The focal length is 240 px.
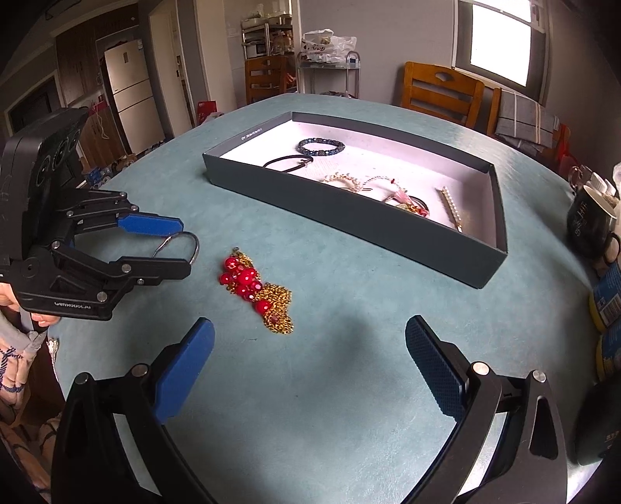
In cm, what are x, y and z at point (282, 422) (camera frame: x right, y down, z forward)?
(-1.3, 8.8, 10.2)

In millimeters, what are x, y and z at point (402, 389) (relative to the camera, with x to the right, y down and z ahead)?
(53, 75, 110)

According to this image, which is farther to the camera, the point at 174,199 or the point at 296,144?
the point at 296,144

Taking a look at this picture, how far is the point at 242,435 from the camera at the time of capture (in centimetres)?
9.6

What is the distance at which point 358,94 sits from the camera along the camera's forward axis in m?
1.156

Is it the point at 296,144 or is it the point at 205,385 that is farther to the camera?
the point at 296,144

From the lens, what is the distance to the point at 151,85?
6.921 ft

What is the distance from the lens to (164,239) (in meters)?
0.201

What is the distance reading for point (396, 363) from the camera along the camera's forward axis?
121 mm

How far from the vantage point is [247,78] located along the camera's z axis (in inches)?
55.63

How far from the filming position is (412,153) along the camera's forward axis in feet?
0.864

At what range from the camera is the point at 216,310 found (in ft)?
0.491

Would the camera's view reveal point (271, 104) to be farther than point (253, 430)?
Yes

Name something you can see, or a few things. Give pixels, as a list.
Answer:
- necklace (258, 289)

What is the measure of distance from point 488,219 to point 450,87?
1.118 m

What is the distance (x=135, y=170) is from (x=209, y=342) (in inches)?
16.13

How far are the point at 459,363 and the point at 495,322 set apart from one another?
0.102 metres

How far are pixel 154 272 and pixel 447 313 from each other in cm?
20.0
